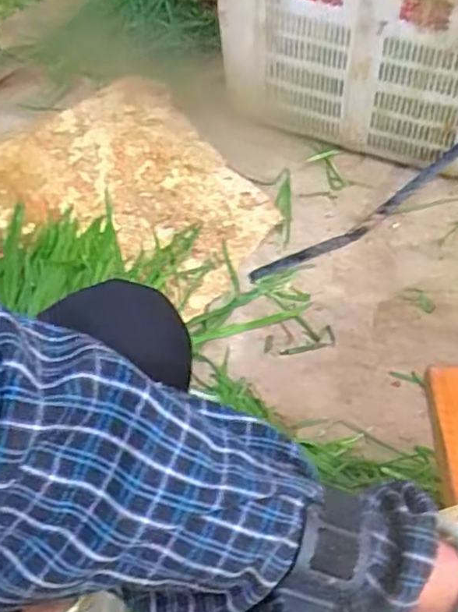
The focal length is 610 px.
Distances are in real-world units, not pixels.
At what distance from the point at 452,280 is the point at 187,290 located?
1.458ft

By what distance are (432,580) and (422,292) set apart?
767 mm

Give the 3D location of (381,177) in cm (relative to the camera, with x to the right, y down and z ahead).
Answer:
(29.2, -24.2, 117.8)

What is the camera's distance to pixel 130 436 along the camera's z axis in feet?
0.793

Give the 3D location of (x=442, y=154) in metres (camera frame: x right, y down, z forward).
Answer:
(0.395, -0.276, 1.138)

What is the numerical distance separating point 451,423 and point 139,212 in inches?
28.28

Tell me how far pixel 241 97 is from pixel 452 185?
0.439 metres

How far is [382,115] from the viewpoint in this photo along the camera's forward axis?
3.709ft

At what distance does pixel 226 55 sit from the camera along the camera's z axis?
46.87 inches

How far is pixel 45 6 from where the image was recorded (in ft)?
4.777

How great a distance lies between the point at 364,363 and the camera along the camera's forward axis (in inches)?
36.18

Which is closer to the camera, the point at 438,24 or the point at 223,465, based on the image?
the point at 223,465

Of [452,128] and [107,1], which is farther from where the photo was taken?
[107,1]

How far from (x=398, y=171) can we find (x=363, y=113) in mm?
131

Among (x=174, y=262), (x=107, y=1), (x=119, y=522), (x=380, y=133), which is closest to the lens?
(x=119, y=522)

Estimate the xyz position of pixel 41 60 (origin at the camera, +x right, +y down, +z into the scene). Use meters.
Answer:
(-0.392, -0.512, 1.383)

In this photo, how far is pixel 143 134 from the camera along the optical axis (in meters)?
1.112

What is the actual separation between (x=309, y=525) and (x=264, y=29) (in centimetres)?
102.5

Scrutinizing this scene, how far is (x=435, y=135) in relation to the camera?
44.15 inches

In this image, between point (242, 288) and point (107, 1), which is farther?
point (107, 1)

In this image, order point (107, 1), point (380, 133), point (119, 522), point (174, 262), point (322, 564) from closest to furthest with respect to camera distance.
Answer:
point (119, 522) < point (322, 564) < point (174, 262) < point (380, 133) < point (107, 1)

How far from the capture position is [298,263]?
1.036 m

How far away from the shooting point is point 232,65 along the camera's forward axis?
3.937ft
